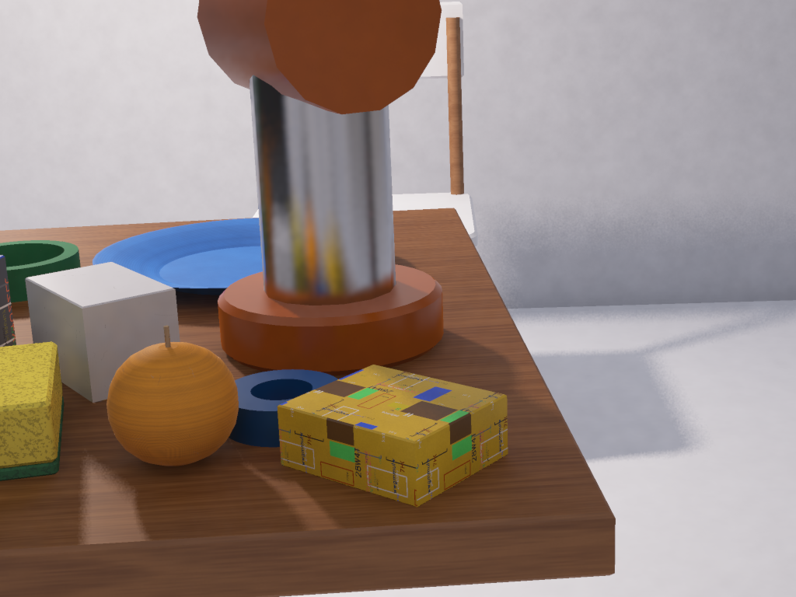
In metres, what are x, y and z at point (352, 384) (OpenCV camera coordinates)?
(-0.022, 0.042, 0.604)

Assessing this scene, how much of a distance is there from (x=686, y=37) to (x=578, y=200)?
49.7 centimetres

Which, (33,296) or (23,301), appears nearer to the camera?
(33,296)

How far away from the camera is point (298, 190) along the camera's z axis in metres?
0.710

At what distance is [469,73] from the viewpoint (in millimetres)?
3216

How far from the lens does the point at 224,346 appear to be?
74.9 centimetres

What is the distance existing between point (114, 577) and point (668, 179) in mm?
2912

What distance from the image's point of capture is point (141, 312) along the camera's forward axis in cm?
68.8

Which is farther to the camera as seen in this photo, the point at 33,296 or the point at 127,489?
the point at 33,296

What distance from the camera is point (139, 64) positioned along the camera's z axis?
3.233m

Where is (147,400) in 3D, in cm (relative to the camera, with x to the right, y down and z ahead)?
(-11.4, 4.7, 56.5)

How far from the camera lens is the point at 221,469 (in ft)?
1.932

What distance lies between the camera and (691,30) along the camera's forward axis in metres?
3.171

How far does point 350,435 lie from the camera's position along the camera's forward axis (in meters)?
0.555

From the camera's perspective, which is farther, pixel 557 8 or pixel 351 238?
pixel 557 8

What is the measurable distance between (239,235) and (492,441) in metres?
0.498

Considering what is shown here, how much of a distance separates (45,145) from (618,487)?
1852 mm
